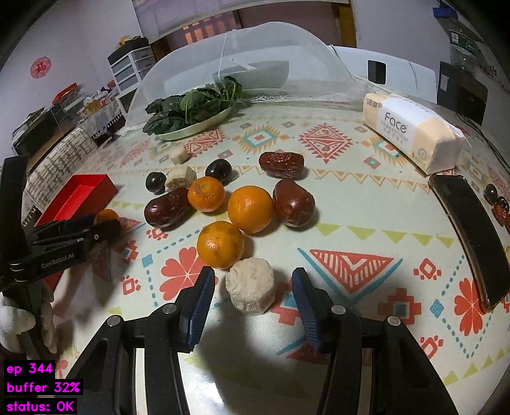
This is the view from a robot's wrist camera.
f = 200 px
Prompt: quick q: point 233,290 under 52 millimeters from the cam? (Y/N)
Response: N

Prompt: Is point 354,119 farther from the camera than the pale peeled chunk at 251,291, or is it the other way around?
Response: Point 354,119

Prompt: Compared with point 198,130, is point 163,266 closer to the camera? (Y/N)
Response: Y

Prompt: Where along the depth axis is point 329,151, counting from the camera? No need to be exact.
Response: 210 millimeters

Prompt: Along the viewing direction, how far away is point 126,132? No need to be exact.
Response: 473 millimeters

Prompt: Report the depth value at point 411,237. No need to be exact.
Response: 122 millimeters

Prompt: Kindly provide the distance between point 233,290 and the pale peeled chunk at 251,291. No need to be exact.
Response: 10 millimeters

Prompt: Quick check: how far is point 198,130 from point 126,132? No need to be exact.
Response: 360 millimeters

